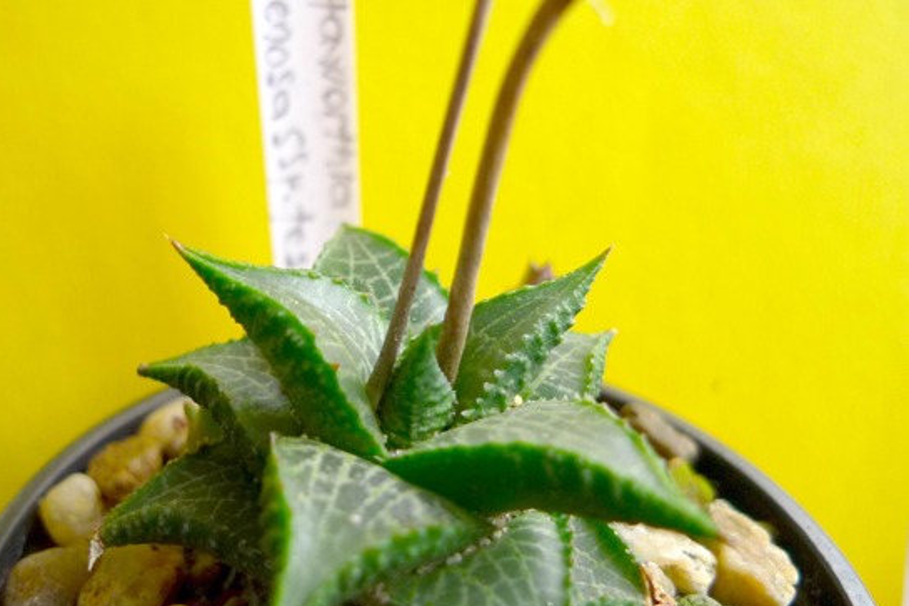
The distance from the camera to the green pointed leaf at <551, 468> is 114 millimeters.
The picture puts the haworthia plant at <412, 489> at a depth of 121 millimeters.
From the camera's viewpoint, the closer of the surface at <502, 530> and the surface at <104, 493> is the surface at <502, 530>.
